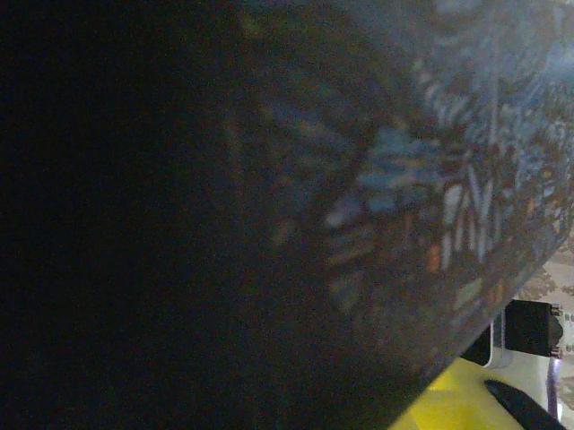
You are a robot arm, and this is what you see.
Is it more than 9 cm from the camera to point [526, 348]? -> Yes
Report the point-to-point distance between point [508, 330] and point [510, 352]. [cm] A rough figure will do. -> 1 cm
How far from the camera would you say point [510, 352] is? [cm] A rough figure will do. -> 15 cm
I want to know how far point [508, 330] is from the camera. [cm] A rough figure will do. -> 16 cm
